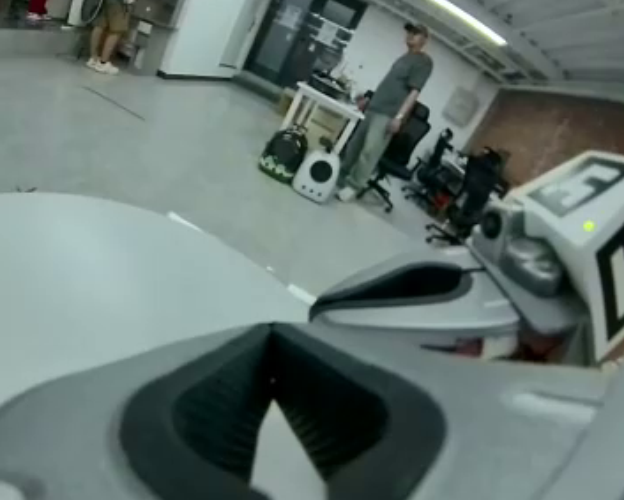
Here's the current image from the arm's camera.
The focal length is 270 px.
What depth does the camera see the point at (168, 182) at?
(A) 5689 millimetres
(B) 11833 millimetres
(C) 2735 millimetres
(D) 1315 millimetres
(D) 1315 millimetres

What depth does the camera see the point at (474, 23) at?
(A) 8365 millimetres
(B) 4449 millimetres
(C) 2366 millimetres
(C) 2366 millimetres

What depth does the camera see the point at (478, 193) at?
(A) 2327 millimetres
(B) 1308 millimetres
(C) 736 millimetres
(A) 2327 millimetres

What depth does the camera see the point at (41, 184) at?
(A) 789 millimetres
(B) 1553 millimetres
(A) 789 millimetres

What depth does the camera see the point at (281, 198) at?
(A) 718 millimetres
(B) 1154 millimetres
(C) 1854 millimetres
(C) 1854 millimetres

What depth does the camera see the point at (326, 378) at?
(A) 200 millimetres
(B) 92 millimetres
(B) 92 millimetres

